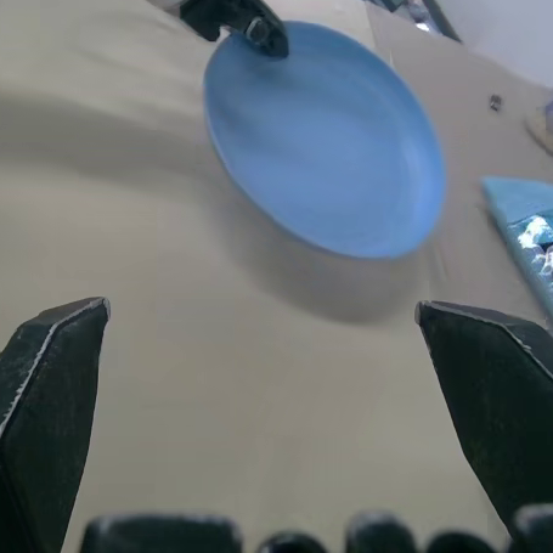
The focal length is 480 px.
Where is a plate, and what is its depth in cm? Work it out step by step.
Pixel: (332, 140)
Endpoints: (223, 41), (428, 234)
Apparent size = sqrt((428 - 223)^2 + (234 - 41)^2) = 282 px
True size ≈ 20.3 cm
Distance = focal length * true size / apparent size = 480 * 20.3 / 282 = 34.6 cm
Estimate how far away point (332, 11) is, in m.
0.590
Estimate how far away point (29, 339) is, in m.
0.073
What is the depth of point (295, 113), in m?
0.368
